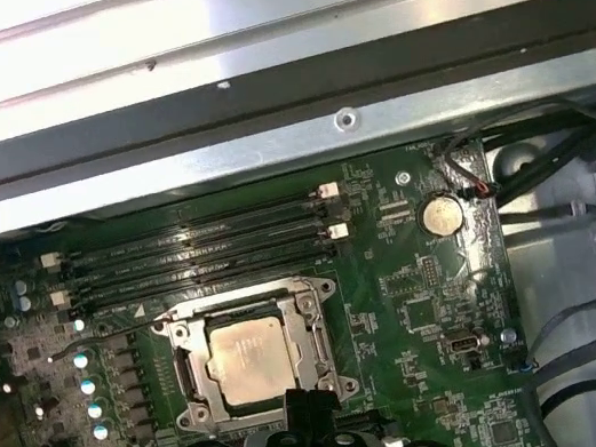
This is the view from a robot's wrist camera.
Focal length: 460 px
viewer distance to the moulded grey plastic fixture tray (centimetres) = Not visible
3D distance between pixel (466, 330) and the cpu at (249, 360) (centimetres) = 11.6
the motherboard at (408, 300) camera distance (centimetres) = 24.5
